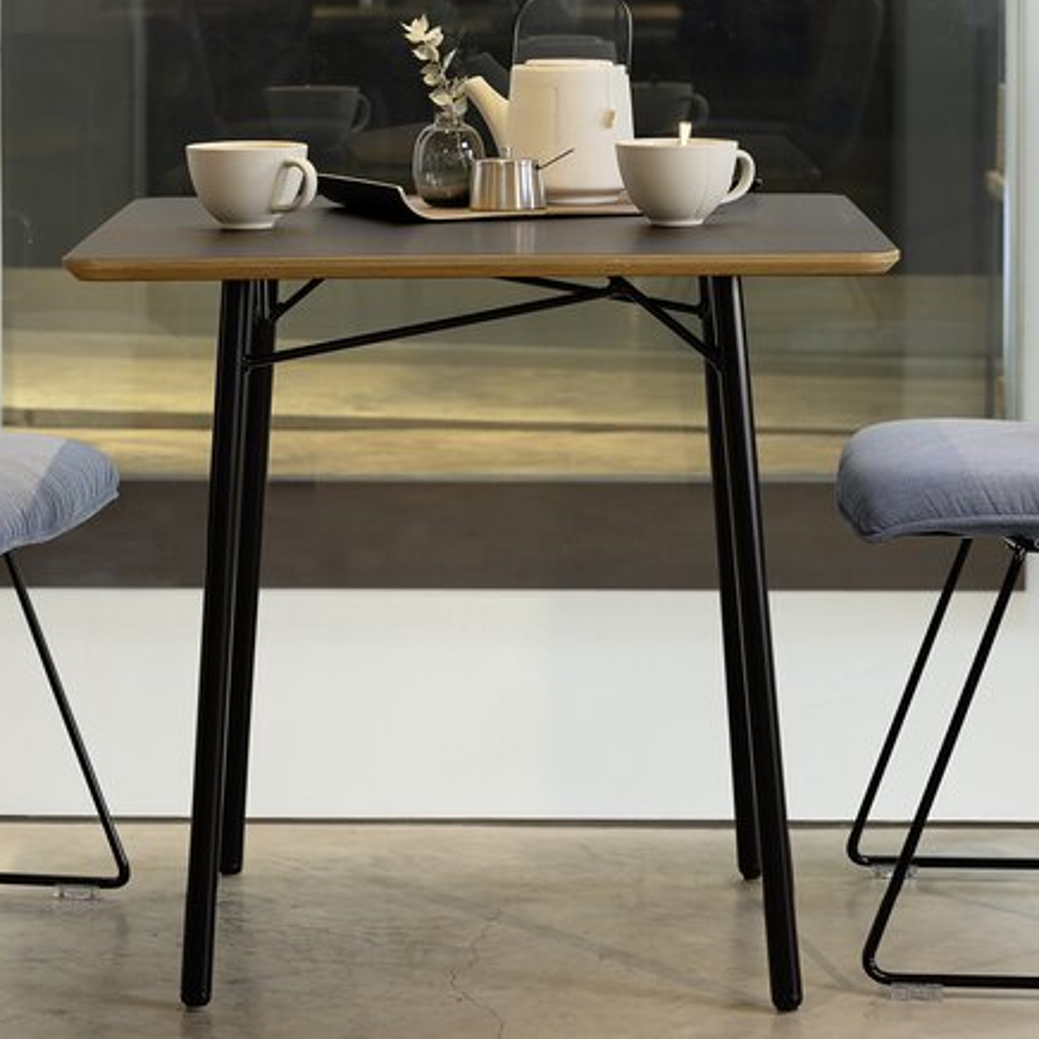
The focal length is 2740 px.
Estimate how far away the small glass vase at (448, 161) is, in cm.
299.8
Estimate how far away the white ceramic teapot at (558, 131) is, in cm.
303.3
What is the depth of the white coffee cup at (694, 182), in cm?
280.9
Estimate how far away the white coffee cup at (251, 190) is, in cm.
280.3
